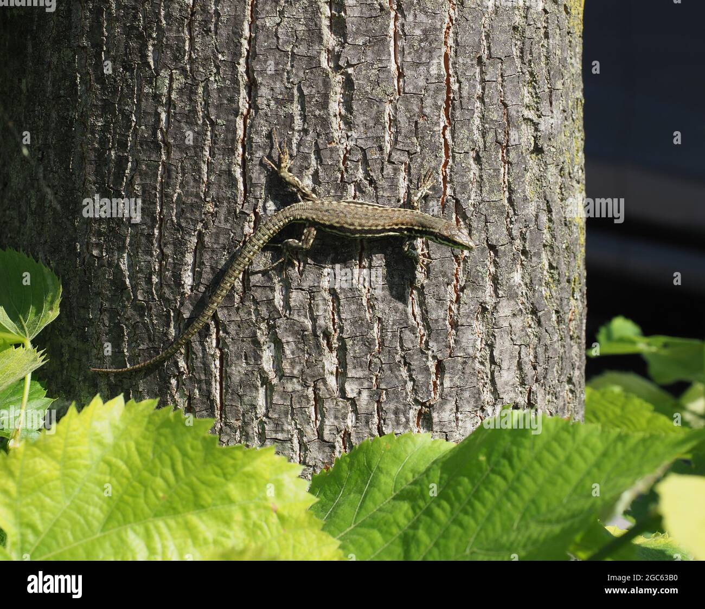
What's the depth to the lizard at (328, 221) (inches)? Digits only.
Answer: 12.9
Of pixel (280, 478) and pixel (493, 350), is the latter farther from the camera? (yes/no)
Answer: yes
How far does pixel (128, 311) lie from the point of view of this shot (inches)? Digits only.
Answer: 13.6
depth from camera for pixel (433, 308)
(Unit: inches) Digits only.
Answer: 13.5
